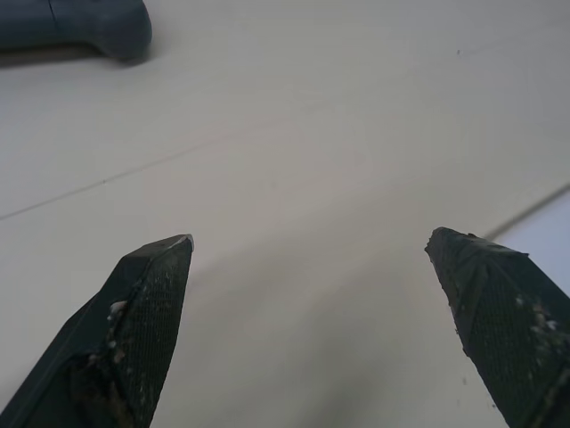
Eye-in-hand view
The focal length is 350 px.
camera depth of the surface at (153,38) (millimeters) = 281
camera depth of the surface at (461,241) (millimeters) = 88
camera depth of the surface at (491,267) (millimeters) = 74
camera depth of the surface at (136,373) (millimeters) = 64
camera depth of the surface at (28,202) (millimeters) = 190
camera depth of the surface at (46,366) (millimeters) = 56
